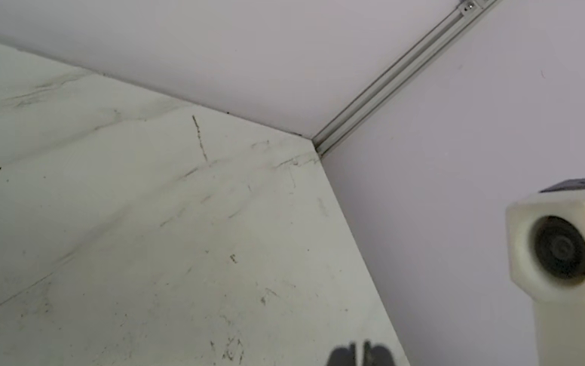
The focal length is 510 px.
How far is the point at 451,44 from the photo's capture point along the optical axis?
827mm

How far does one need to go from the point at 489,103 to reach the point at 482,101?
0.45 inches

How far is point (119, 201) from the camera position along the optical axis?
545 millimetres

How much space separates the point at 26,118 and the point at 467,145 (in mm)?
602

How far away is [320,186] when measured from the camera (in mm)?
859

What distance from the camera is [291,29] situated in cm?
70.8

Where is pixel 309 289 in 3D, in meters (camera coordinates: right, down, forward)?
(0.026, 0.122, 0.686)

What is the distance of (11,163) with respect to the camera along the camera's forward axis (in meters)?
0.483

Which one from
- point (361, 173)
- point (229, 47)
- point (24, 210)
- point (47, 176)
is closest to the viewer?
point (24, 210)

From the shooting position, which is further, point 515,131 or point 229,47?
point 515,131

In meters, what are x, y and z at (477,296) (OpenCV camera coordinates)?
(0.280, 0.155, 0.769)

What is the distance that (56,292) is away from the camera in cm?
45.2

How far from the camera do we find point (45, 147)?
1.696 ft

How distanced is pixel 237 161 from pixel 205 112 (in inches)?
3.20

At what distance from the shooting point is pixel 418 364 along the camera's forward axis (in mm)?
821

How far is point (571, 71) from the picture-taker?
2.300 feet

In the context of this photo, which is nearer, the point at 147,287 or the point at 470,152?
the point at 147,287

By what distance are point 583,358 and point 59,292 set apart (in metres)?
0.399

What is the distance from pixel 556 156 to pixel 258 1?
0.477m

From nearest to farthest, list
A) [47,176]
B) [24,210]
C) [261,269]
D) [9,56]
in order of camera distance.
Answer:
[24,210] → [47,176] → [9,56] → [261,269]

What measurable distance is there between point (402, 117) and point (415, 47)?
0.117m

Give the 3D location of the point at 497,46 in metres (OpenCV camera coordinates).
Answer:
(0.337, -0.208, 0.776)

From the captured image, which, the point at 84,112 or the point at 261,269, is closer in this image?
the point at 84,112
